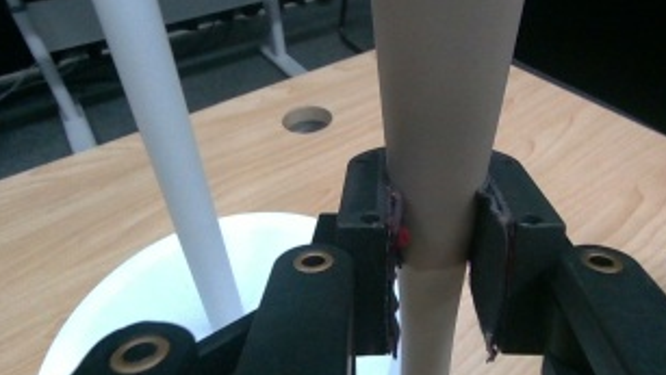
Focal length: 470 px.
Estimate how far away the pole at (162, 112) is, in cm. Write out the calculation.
Physical size ≈ 2.0 cm
Edges: (135, 122), (186, 104)
Size in pixels = sqrt((186 - 135)^2 + (122 - 104)^2) = 54 px
Depth = focal length * physical size / size in pixels = 470 * 2.0 / 54 = 17.4 cm
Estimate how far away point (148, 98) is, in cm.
17.4
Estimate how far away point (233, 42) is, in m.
1.986
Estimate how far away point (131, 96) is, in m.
0.175
